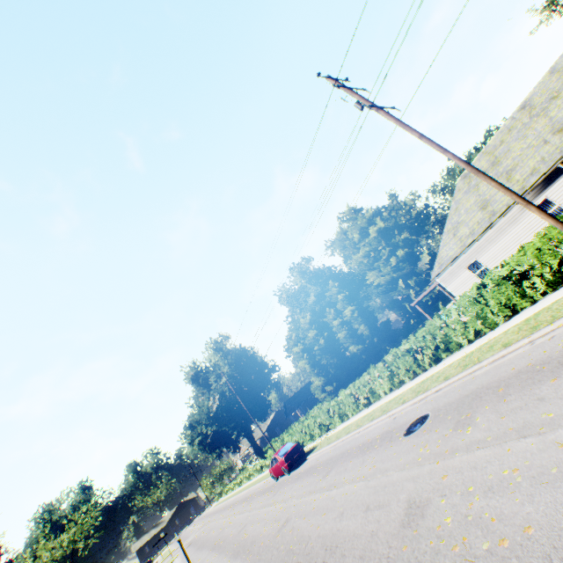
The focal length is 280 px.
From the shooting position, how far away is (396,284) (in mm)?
50531

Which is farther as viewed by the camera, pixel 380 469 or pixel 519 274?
pixel 519 274

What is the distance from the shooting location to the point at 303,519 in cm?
970

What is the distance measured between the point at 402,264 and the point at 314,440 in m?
33.8

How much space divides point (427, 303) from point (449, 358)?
126ft

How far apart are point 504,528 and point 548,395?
2.88 meters

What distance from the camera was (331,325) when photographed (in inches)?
1917

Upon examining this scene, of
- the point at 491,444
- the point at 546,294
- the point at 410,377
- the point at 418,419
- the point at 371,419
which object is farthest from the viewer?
the point at 410,377

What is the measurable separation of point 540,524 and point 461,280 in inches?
794

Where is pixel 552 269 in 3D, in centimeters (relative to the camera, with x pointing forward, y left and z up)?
(1023, -983, 43)

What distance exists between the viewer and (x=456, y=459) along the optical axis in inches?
226

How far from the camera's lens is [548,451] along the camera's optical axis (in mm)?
4113

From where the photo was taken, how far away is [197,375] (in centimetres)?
5428

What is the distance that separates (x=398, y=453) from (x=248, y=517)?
15158 mm

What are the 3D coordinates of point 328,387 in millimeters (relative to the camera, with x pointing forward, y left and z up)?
(38938, -6510, -14662)

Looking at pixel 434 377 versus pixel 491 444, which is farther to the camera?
pixel 434 377

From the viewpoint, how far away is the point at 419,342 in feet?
46.3

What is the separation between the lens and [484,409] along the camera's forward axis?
21.8ft

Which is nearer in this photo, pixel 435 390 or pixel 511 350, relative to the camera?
pixel 511 350

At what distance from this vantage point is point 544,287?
996cm

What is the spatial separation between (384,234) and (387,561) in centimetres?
5008

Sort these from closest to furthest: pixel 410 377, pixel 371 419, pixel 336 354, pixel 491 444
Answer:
1. pixel 491 444
2. pixel 371 419
3. pixel 410 377
4. pixel 336 354

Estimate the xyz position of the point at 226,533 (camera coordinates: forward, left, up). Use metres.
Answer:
(19.41, 3.79, -17.37)
